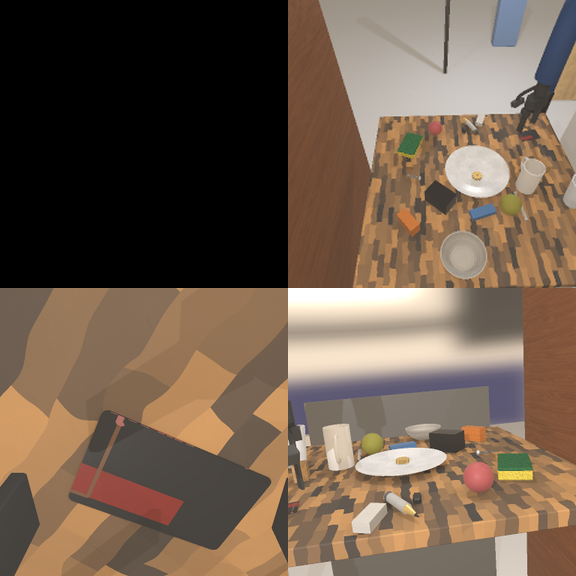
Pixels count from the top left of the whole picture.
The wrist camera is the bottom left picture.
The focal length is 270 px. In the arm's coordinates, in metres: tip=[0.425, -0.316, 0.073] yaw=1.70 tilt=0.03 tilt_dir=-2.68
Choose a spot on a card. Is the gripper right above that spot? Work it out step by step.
Card: pixel (164, 482)
Spot straight below the gripper: (157, 451)
Error right in the picture ≈ 0.004 m
Error up in the picture ≈ -0.018 m
Picture right, in the arm's axes = (cos(yaw), sin(yaw)) = (cos(1.70), sin(1.70)) = (-0.129, 0.992)
Picture up, in the arm's axes = (-sin(yaw), cos(yaw)) = (-0.992, -0.129)
Move = error right × picture right + error up × picture up = 0.004 × (-0.129, 0.992) + (-0.018) × (-0.992, -0.129) = (0.017, 0.006) m
Target = tip + move = (0.425, -0.316) + (0.017, 0.006) = (0.442, -0.310) m
Length of the move = √(0.017² + 0.006²) = 0.018 m
Lined up (within 0.02 m)? 0.018 < 0.02, so yes
